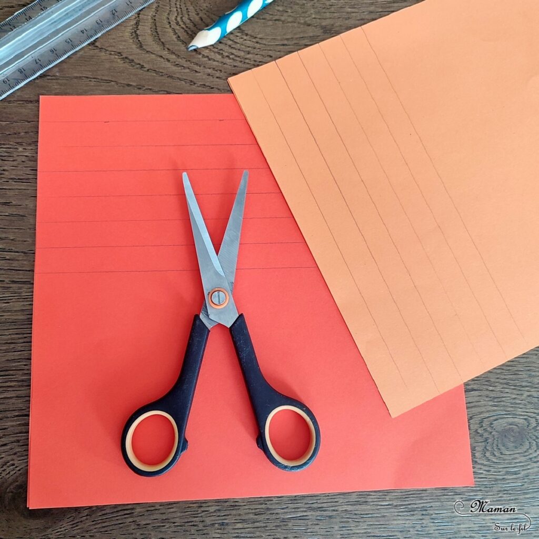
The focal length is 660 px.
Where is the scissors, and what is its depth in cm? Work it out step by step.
Position in the image: (197, 347)
Opposite edges: (175, 463), (244, 172)
Apparent size = sqrt((244 - 175)**2 + (463 - 172)**2) = 299 px
Real size ~ 14.6 cm
Depth = focal length * real size / apparent size = 660 * 14.6 / 299 = 32.2 cm
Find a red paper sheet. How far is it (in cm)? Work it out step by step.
Position in the image: (154, 308)
Opposite edges: (41, 101), (338, 489)
Apparent size = sqrt((338 - 41)**2 + (489 - 101)**2) = 489 px
Real size ~ 24.9 cm
Depth = focal length * real size / apparent size = 660 * 24.9 / 489 = 33.6 cm
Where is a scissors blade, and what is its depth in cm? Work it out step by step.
Position in the image: (208, 264)
Opposite edges: (184, 172), (227, 327)
Apparent size = sqrt((227 - 184)**2 + (327 - 172)**2) = 161 px
Real size ~ 8.0 cm
Depth = focal length * real size / apparent size = 660 * 8.0 / 161 = 32.8 cm
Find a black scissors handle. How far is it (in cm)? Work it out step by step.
Position in the image: (170, 407)
Opposite edges: (139, 475), (205, 324)
Apparent size = sqrt((205 - 139)**2 + (475 - 324)**2) = 165 px
Real size ~ 7.9 cm
Depth = focal length * real size / apparent size = 660 * 7.9 / 165 = 31.6 cm
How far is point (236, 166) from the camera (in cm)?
34.8
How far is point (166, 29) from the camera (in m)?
0.35
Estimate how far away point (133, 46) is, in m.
0.35
